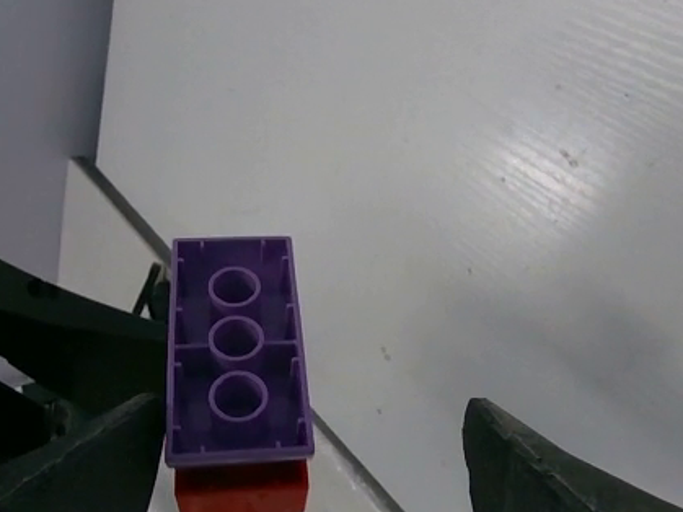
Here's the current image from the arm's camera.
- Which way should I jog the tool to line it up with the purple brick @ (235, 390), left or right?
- Left.
